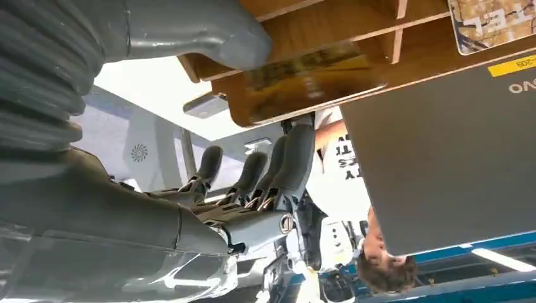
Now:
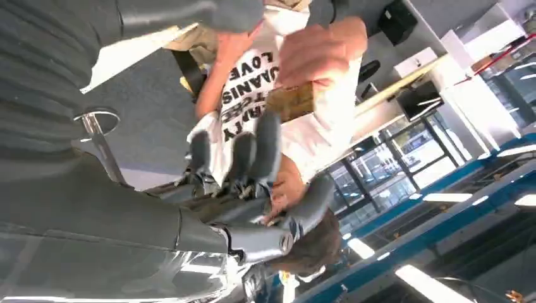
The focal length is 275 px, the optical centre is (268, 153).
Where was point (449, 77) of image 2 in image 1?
out of view
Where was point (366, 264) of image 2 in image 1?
[392, 300]
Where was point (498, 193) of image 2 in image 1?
out of view
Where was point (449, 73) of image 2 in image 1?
out of view
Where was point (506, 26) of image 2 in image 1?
out of view
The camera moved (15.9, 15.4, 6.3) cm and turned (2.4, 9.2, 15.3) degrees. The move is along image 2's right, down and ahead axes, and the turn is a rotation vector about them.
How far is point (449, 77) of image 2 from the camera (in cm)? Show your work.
In image 1: out of view, so can't triangulate
Depth ≈ 258.5 cm
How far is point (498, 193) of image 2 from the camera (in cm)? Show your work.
In image 1: out of view, so can't triangulate
Depth ≈ 346.9 cm
